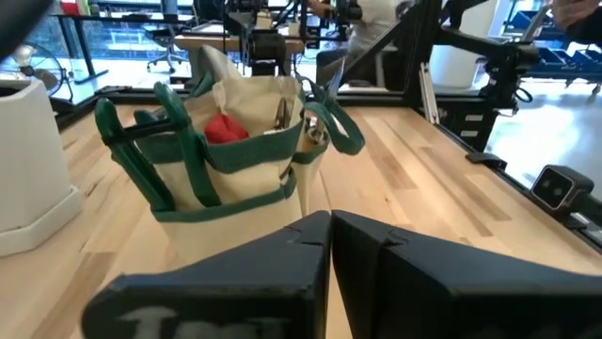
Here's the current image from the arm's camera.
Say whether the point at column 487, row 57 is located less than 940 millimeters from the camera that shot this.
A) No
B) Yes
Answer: B
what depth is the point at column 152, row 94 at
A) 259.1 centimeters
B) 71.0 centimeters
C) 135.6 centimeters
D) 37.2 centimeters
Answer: B
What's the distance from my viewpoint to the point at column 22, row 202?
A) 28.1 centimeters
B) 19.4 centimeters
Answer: A
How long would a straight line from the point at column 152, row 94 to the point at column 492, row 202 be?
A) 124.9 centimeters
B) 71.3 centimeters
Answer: B
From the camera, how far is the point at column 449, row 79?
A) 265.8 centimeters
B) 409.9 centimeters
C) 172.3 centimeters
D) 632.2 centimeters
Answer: B
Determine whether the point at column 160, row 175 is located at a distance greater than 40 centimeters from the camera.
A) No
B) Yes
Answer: A
